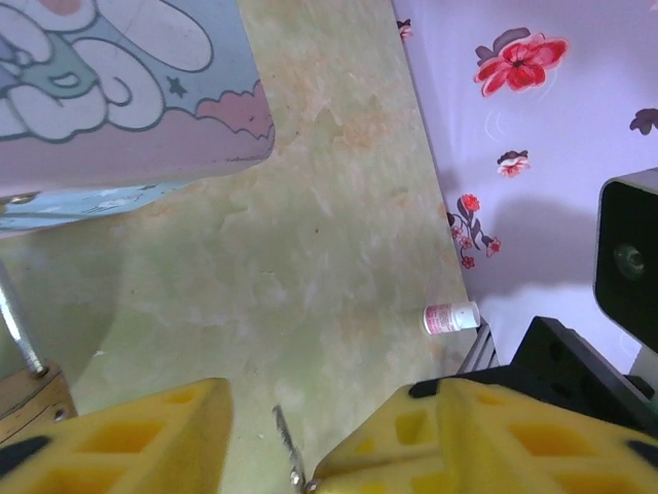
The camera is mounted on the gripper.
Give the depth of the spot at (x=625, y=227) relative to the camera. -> around 10 centimeters
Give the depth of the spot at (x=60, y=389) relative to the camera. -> around 12 centimeters
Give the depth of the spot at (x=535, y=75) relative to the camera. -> around 56 centimeters
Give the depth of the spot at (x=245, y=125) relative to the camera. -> around 13 centimeters
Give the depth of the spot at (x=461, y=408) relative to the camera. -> around 8 centimeters
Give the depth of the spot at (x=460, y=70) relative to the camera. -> around 60 centimeters
